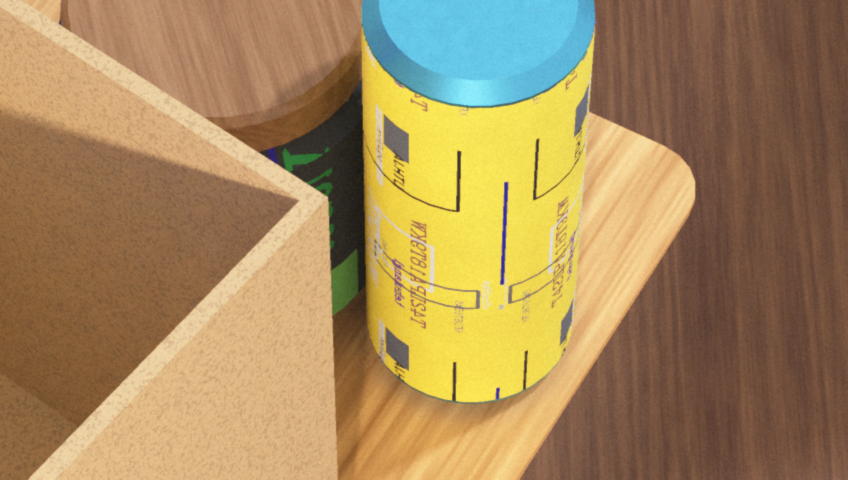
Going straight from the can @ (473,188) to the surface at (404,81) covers 3.6 centimeters.
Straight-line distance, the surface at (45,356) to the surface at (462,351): 10.3 centimeters.
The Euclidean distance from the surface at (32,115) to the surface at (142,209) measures 3.2 centimeters.
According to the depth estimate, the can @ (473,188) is 77.6 centimeters from the camera.
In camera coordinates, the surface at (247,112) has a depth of 78.9 centimeters.
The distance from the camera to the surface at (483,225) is 78.9 centimeters.
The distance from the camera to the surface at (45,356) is 83.3 centimeters.
